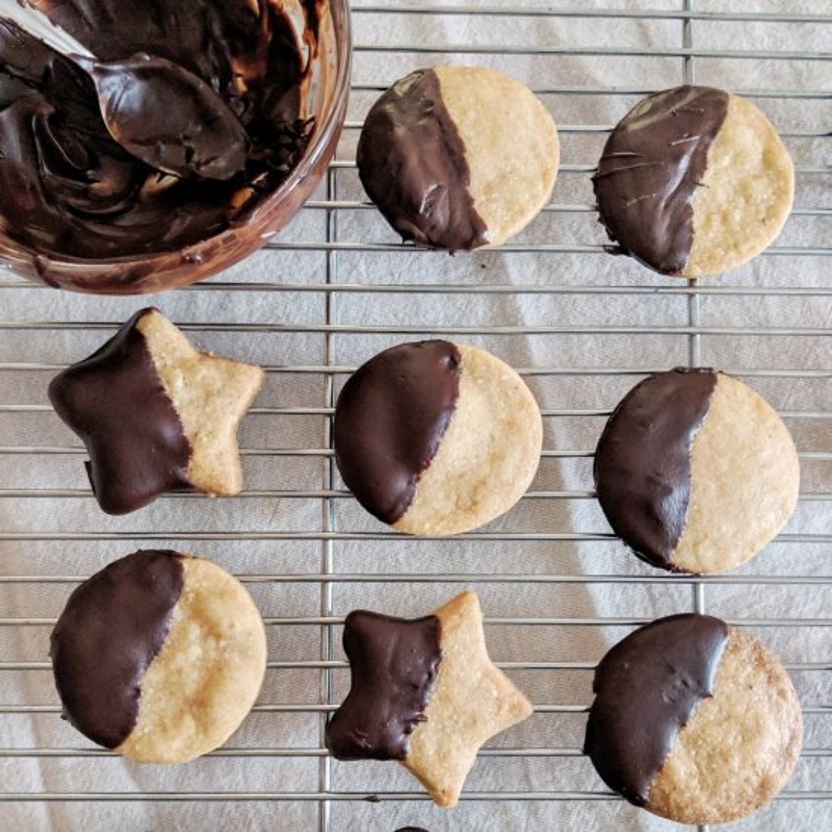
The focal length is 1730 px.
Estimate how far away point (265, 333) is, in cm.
48.0
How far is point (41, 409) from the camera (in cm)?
46.7
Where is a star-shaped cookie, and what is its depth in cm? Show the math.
Position in the image: (424, 695)
Edge pixels: (410, 620), (443, 805)
Apparent size = sqrt((443 - 410)^2 + (805 - 620)^2) = 188 px
Actual size ≈ 4.8 cm
Distance = focal length * actual size / apparent size = 1730 * 4.8 / 188 = 44.2 cm
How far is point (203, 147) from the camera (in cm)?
41.2
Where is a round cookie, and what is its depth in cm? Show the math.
Position in the image: (693, 720)
Edge pixels: (596, 673), (793, 769)
Apparent size = sqrt((793 - 596)^2 + (769 - 673)^2) = 219 px
Actual size ≈ 5.7 cm
Distance = focal length * actual size / apparent size = 1730 * 5.7 / 219 = 45.0 cm
